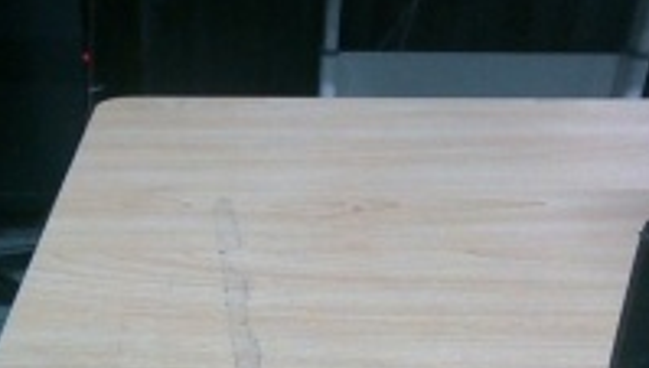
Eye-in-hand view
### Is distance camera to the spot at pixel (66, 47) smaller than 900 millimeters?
No.

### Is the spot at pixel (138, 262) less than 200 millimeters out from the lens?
No.

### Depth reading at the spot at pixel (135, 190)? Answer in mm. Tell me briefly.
Close to 368 millimeters.

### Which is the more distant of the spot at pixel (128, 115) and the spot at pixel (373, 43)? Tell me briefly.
The spot at pixel (373, 43), I'd say.

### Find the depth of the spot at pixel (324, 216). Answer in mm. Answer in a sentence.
It's about 361 millimeters away.

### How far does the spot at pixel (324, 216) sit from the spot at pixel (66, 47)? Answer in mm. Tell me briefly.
Roughly 1108 millimeters.

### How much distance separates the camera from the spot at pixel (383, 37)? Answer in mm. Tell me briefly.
Around 1473 millimeters.

